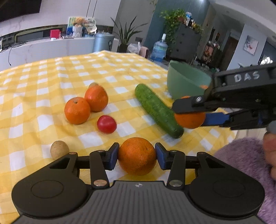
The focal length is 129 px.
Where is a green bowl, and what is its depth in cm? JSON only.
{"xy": [186, 82], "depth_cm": 26.4}
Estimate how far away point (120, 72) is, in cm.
38.3
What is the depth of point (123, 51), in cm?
186.3
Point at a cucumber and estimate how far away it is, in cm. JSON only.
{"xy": [158, 110], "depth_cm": 23.1}
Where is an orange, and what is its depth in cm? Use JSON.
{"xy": [137, 156], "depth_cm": 11.8}
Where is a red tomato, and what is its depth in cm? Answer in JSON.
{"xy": [106, 124], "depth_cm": 18.6}
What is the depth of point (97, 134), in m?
0.188
